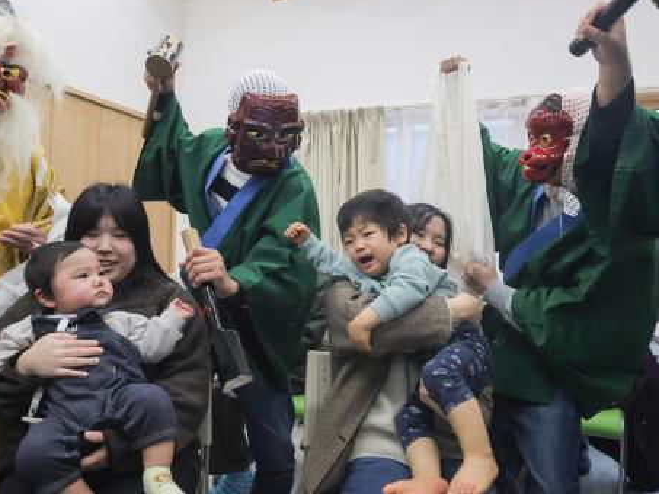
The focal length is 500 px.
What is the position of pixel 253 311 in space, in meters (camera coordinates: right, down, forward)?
(-0.21, 0.18, 1.40)

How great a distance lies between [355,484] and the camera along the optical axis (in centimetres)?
116

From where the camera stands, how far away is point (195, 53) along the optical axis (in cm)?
473

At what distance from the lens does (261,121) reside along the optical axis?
1432mm

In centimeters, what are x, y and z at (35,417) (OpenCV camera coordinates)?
(-66, 39, 110)

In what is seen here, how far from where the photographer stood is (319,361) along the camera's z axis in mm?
1396

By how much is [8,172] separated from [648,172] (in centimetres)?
171

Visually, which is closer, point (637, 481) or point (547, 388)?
point (547, 388)

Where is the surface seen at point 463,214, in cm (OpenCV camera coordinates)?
(40, -10, 150)

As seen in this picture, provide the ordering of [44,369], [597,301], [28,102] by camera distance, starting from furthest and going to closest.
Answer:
[28,102]
[597,301]
[44,369]

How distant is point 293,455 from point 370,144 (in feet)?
9.55

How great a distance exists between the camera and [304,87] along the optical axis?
4.34m

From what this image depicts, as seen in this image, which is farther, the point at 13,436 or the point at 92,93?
the point at 92,93

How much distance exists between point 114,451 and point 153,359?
226 mm

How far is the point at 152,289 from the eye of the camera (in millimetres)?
1388

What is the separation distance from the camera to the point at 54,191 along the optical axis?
65.9 inches

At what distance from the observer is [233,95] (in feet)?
5.39

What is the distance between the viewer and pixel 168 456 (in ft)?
3.56

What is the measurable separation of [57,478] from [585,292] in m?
1.29

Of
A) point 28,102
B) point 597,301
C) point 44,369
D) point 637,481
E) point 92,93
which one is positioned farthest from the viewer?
point 92,93

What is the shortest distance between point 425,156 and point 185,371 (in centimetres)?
100

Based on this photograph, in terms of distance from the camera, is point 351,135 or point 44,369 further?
point 351,135

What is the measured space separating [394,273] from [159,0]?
13.6 feet
